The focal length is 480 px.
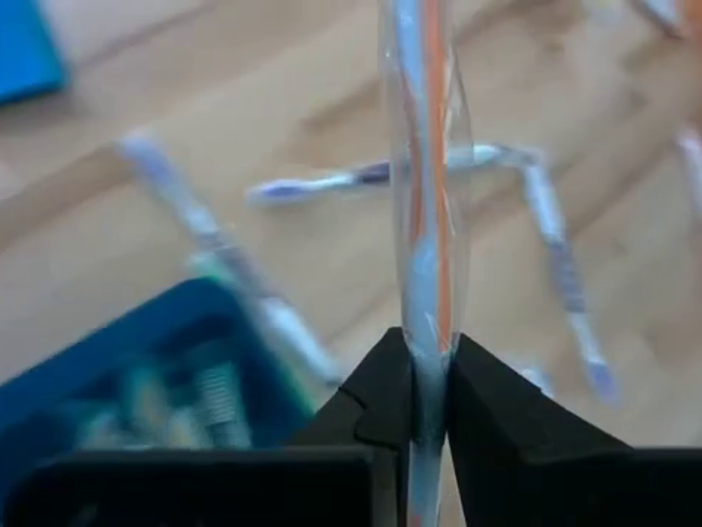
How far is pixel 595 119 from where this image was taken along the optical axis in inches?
14.21

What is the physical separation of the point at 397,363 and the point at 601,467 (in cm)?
4.9

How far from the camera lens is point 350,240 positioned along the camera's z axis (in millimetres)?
297

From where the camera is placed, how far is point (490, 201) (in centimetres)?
32.6

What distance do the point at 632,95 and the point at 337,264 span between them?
0.289 meters

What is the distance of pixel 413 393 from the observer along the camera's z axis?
0.083 metres

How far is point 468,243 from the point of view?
316mm

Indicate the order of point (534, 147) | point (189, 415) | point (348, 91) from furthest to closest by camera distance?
point (534, 147) > point (348, 91) > point (189, 415)

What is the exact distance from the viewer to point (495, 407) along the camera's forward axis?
0.224 feet

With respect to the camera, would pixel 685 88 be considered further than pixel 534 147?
Yes

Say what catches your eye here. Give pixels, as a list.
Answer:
- wrapped toothbrush [424, 176]

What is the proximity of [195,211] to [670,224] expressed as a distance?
1.172 feet

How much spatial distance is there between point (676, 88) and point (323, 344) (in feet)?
1.221

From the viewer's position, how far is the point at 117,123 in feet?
0.901

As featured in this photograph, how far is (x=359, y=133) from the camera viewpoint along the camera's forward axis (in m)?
0.310

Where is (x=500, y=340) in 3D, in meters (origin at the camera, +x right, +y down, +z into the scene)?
(0.101, 0.052, 0.312)

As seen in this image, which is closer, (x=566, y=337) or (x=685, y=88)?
(x=566, y=337)

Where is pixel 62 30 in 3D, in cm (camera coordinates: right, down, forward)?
(-16.1, -13.1, 27.5)
